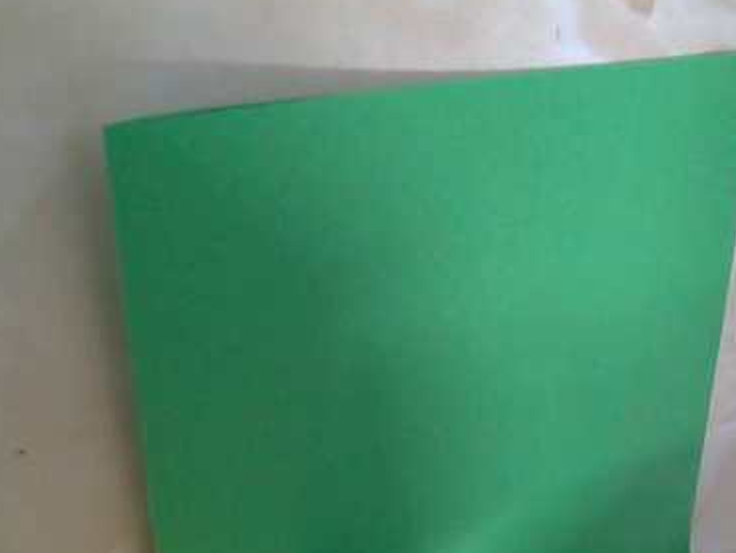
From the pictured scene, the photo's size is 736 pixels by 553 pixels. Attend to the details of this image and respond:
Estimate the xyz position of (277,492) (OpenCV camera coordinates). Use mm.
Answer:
(-10, 23, 82)

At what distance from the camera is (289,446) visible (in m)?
0.081

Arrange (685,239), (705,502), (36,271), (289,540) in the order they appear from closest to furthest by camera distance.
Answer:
(36,271)
(289,540)
(685,239)
(705,502)

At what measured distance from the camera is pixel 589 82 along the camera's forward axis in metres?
0.094

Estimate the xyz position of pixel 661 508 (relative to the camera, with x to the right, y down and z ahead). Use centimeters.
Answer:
(4.9, 3.9, 12.9)

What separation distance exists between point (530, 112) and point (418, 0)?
1.9cm

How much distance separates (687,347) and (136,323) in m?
0.088

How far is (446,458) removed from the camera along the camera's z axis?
96 millimetres

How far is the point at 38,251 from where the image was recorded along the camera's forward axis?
0.063 metres

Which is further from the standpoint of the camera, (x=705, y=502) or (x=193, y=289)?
(x=705, y=502)

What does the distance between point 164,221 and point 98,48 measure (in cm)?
1.5

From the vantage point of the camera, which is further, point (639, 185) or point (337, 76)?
point (639, 185)

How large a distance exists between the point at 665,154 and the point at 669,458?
0.168ft

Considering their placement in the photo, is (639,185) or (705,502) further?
(705,502)

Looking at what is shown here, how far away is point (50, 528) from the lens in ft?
0.227

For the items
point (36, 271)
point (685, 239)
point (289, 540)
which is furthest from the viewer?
point (685, 239)

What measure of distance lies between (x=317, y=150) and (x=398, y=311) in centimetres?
2.0

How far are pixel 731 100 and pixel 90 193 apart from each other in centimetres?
8.9

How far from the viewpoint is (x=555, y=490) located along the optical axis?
0.110 meters

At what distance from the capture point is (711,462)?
0.136 meters

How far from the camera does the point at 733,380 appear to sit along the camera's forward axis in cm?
13.3

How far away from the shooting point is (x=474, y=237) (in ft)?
0.291

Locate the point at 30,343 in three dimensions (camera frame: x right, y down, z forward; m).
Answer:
(-0.028, 0.006, 0.065)
